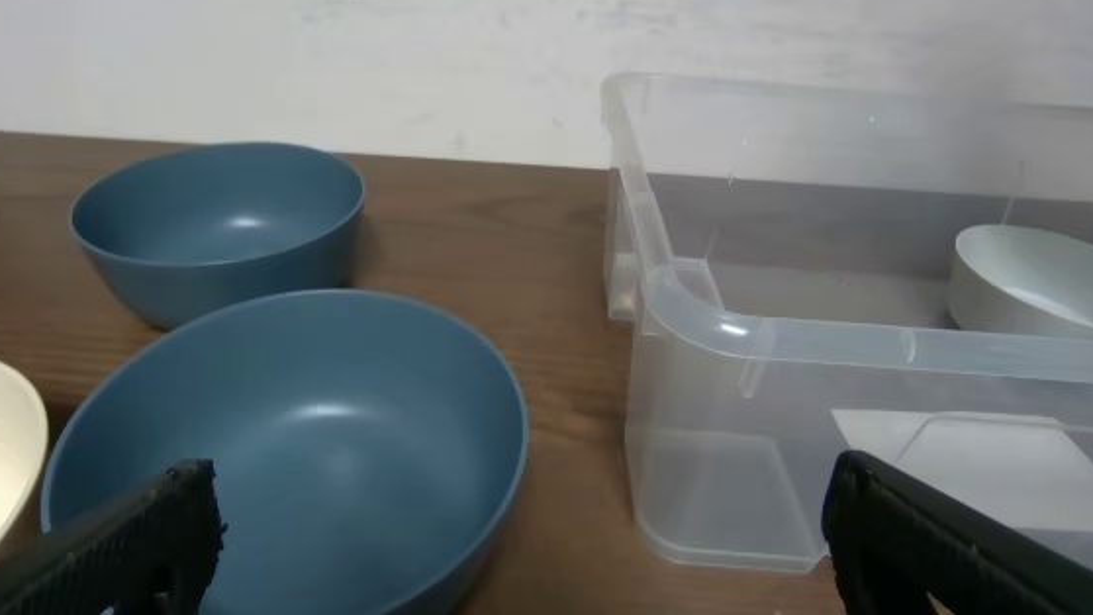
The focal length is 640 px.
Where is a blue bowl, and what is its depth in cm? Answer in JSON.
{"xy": [216, 226], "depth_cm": 46.2}
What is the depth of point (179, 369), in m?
0.28
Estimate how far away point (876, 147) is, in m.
0.41
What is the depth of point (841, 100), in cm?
39.9
